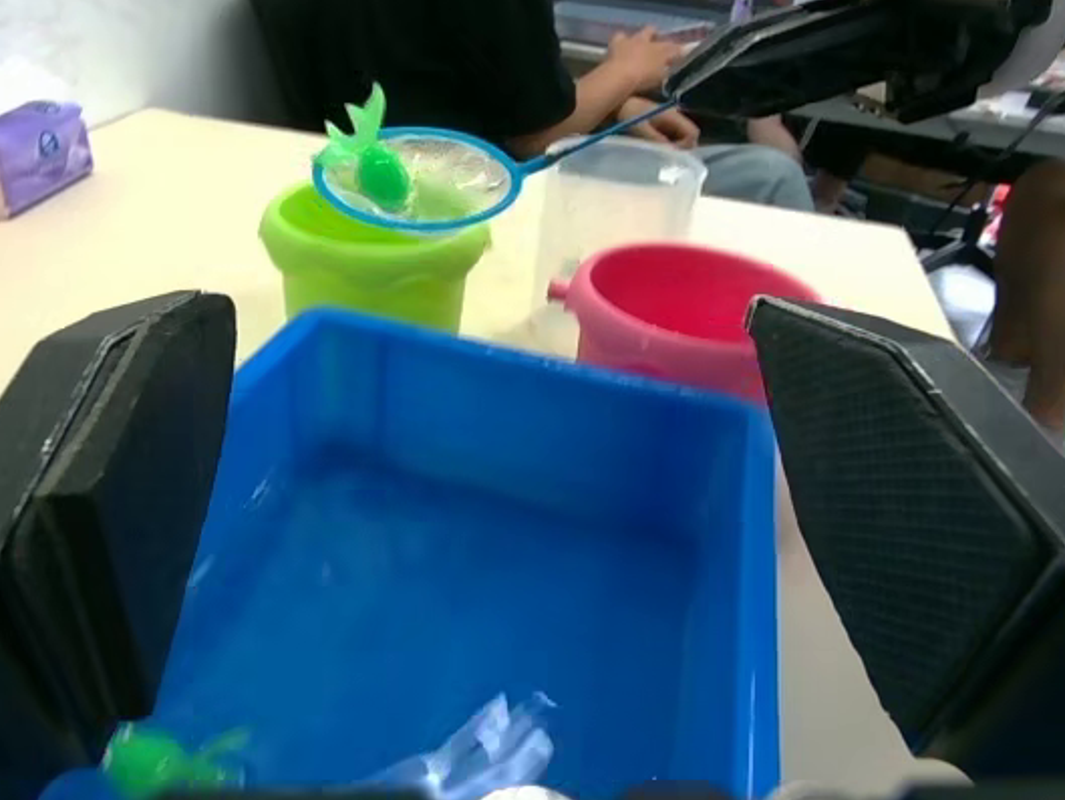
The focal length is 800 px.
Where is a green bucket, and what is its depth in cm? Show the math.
Location: (337, 260)
Edge pixels: (265, 243), (463, 288)
Size in the image = √((463 - 265)² + (288 - 243)²) = 203 px
True size ≈ 10.0 cm
Depth = focal length × true size / size in the image = 800 × 10.0 / 203 = 39.4 cm
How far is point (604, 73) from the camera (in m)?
1.088
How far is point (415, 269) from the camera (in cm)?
38.1
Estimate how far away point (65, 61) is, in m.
0.816
